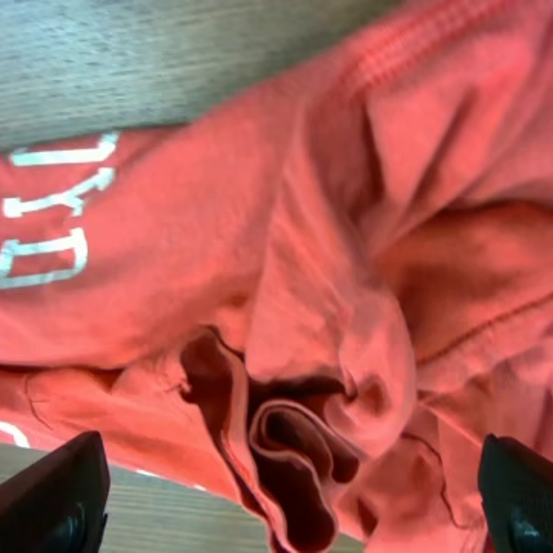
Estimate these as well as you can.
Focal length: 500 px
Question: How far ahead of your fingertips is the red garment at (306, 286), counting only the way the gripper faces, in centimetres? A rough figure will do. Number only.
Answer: 6

